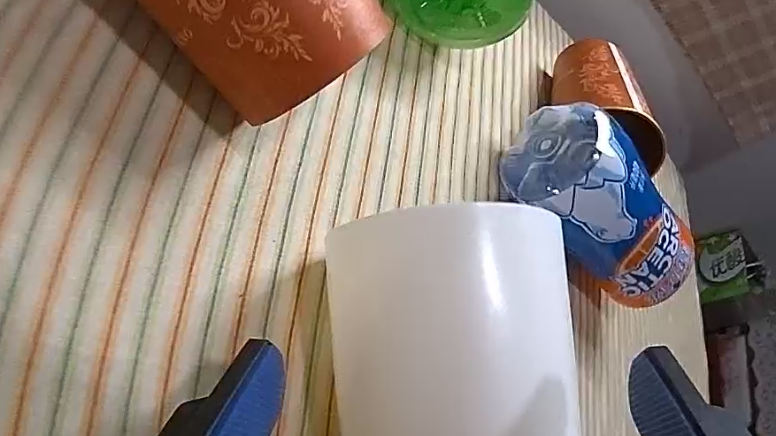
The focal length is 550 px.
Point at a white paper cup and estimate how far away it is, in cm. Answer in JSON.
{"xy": [451, 321], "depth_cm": 12.8}
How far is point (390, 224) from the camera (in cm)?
13.6
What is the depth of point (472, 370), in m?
0.126
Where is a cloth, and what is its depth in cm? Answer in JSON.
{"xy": [14, 237], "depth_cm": 10.1}
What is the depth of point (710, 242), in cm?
85.4
